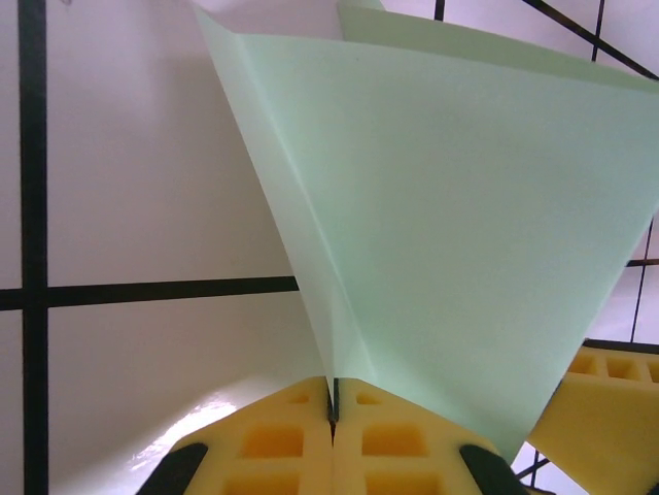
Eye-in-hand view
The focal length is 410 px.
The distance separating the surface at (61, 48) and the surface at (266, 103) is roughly 0.040 metres.
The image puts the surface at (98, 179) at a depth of 0.078 metres.
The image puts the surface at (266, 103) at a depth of 0.094 metres.
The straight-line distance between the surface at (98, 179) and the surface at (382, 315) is 0.076 metres.
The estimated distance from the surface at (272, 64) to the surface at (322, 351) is 0.074 metres.
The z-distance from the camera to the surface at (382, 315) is 0.113 metres.
